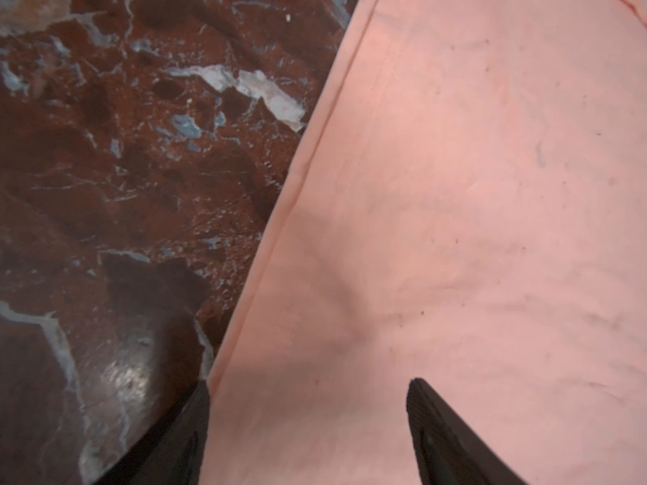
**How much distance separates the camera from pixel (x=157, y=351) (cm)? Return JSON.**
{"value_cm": 9.7}

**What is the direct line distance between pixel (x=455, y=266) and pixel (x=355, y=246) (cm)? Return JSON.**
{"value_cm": 5.4}

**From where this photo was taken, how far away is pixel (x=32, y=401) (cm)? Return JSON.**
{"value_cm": 8.5}

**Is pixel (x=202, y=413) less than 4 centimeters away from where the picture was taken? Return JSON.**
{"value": false}

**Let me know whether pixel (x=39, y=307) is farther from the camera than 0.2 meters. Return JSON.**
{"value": false}

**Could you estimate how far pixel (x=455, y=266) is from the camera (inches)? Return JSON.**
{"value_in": 5.4}

